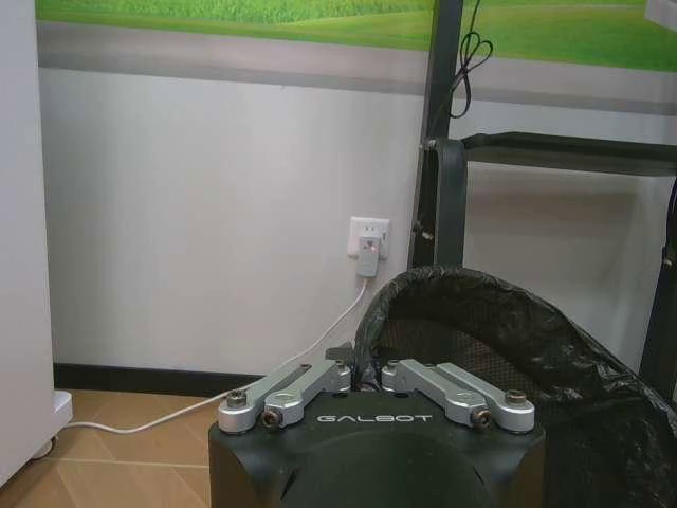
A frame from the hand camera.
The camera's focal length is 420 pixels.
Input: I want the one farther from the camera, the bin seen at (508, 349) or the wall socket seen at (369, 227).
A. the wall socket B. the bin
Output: A.
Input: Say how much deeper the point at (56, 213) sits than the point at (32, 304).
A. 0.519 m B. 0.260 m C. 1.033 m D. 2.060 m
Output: B.
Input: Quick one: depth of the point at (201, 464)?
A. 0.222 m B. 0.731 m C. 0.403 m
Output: B.
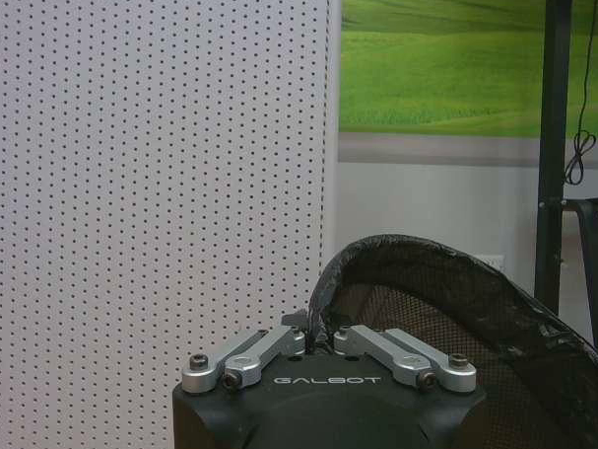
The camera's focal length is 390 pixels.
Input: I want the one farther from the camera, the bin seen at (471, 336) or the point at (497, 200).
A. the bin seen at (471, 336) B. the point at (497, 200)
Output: B.
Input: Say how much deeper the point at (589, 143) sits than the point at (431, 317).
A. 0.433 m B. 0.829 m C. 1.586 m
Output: B.
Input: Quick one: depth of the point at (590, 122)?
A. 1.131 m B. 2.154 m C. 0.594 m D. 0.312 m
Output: A.
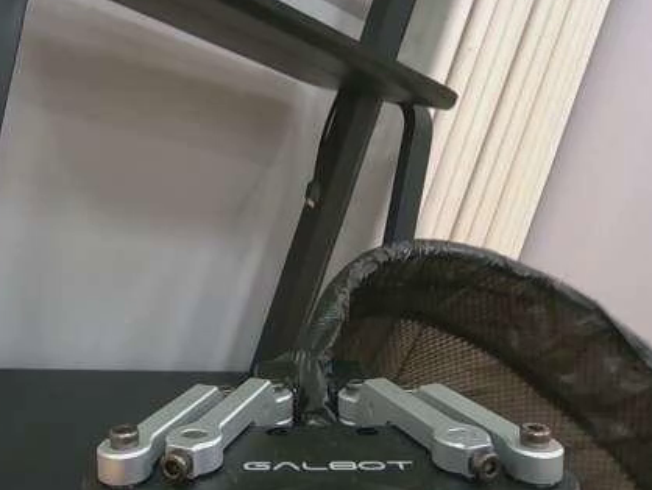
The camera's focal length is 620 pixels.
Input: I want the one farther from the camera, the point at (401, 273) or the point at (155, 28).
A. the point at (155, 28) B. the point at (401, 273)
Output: A.
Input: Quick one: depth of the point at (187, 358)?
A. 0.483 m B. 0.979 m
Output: B.
